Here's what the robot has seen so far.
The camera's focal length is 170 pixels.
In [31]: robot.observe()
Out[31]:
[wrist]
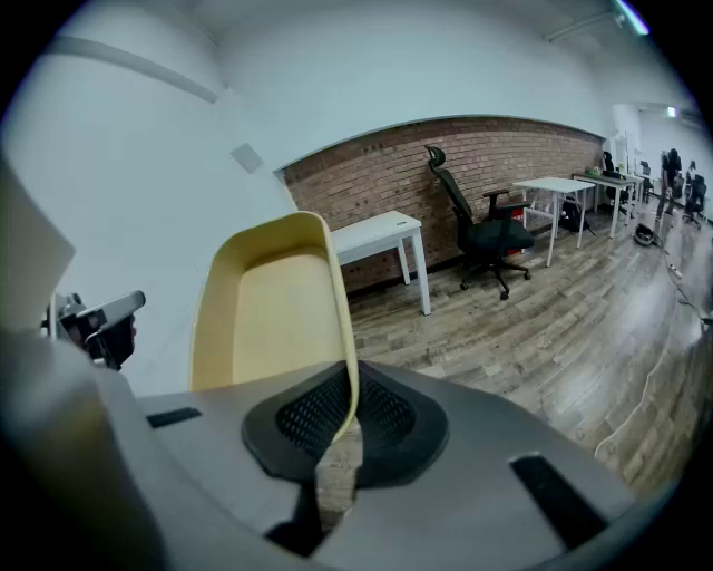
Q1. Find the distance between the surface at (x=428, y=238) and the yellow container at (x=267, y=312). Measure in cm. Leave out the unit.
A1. 168.6

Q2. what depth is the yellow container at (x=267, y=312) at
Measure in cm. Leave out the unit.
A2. 15.2

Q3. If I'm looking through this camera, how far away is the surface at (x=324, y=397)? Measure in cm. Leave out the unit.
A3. 7.3

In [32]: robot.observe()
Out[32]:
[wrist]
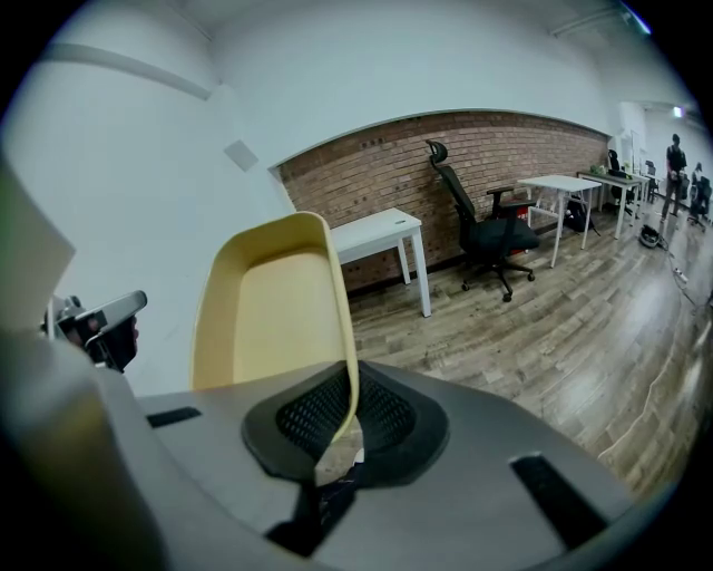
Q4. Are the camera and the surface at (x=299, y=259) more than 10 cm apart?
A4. Yes

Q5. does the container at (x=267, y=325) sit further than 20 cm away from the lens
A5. No

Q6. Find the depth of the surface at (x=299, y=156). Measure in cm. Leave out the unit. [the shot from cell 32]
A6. 113.8

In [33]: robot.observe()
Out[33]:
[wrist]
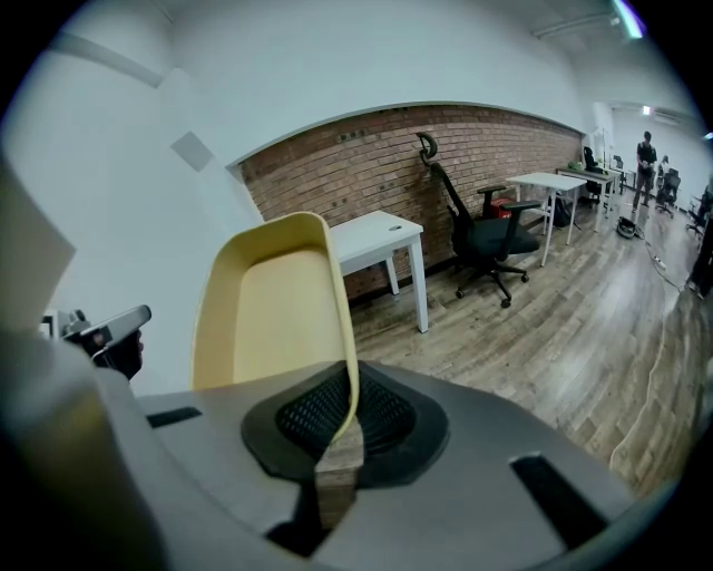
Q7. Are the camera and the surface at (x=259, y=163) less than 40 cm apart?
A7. No

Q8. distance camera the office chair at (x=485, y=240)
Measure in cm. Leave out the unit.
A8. 93.3

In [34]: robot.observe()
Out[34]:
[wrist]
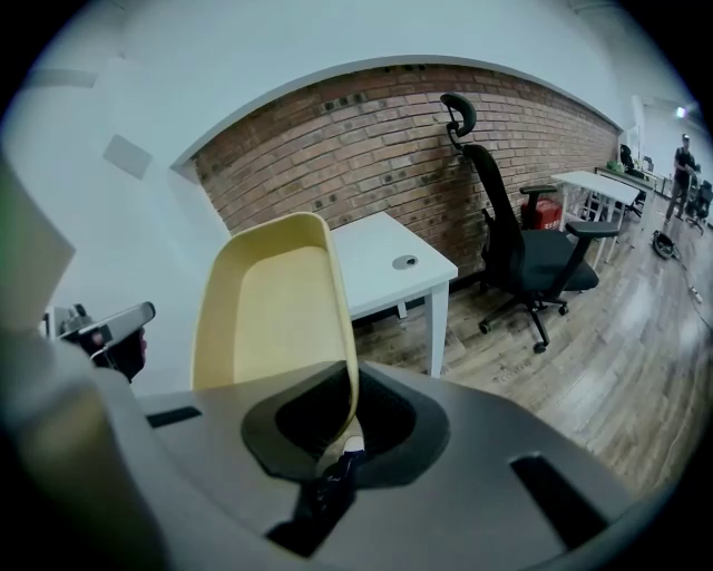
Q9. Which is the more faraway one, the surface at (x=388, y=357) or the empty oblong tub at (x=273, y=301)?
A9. surface at (x=388, y=357)

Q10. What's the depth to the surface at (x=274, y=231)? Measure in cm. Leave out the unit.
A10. 15.6

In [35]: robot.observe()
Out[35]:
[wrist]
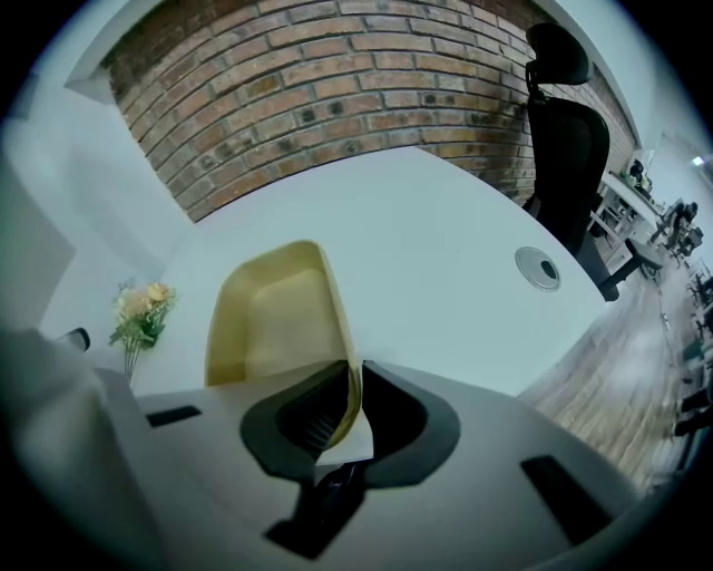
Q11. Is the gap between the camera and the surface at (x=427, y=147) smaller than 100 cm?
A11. Yes

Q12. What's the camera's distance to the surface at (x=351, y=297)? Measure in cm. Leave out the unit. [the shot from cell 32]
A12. 182.4

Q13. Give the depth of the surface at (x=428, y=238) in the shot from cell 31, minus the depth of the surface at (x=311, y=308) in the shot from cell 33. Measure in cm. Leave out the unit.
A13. 141.2

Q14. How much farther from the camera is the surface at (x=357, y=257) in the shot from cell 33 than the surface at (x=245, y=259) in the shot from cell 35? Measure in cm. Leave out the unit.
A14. 47.7

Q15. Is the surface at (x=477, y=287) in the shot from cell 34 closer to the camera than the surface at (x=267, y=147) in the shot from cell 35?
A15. No

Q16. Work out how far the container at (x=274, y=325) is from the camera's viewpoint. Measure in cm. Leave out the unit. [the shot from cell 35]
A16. 14.5

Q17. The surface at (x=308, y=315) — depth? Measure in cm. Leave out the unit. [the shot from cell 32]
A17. 14.8

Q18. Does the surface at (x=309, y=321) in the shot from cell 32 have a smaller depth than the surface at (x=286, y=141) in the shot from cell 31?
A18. Yes

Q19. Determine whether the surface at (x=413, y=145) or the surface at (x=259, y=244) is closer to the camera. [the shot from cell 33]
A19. surface at (x=259, y=244)

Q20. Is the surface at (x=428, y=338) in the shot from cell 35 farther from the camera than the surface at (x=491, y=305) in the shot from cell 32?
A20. No

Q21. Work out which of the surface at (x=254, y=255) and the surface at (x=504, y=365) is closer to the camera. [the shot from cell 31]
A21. surface at (x=254, y=255)

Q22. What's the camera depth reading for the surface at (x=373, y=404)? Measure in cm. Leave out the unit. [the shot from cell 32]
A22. 7.9

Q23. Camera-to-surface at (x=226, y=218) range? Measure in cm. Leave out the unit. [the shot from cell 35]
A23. 38.5

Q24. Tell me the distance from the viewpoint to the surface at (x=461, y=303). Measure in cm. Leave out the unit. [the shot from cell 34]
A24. 111.4

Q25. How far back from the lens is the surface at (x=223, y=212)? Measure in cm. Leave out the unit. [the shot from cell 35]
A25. 42.0

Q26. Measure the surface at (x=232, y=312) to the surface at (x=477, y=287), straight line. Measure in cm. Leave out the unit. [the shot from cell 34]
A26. 148.2

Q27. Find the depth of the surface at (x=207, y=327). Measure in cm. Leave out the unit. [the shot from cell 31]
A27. 12.3

